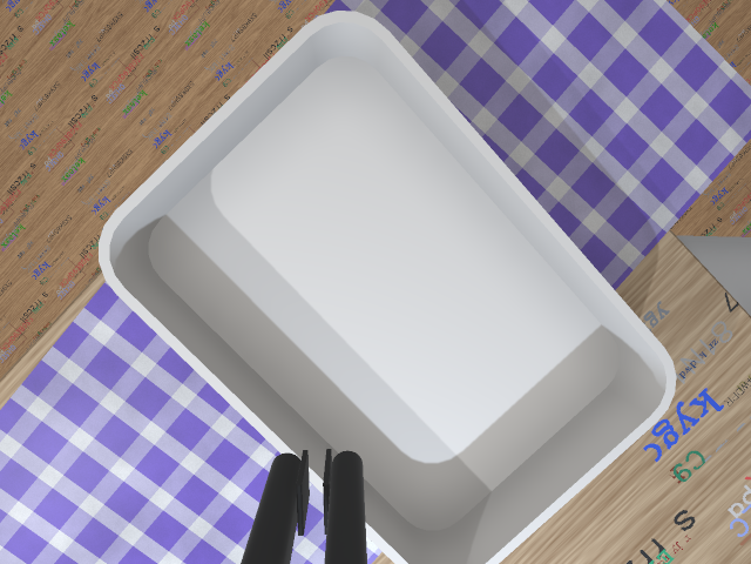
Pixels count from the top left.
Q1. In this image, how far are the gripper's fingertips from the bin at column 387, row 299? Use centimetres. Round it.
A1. 20 centimetres

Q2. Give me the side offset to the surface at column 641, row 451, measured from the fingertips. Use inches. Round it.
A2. Right: 9 inches

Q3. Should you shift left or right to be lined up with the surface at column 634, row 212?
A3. Right

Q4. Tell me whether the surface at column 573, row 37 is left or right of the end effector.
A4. Right

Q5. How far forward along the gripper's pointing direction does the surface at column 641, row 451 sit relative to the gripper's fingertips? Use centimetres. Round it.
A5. 20 centimetres

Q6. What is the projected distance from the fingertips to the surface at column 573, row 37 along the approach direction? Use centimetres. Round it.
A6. 21 centimetres

